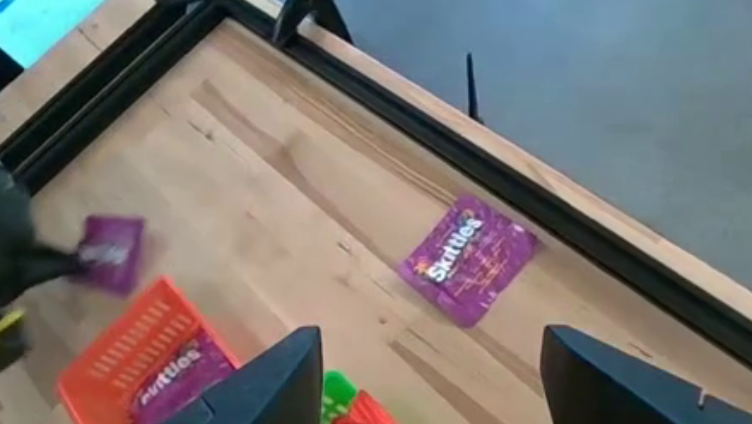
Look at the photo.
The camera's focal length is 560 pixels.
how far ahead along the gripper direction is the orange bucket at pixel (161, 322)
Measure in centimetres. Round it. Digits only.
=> 29
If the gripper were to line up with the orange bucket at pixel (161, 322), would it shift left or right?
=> left
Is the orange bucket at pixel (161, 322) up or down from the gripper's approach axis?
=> down
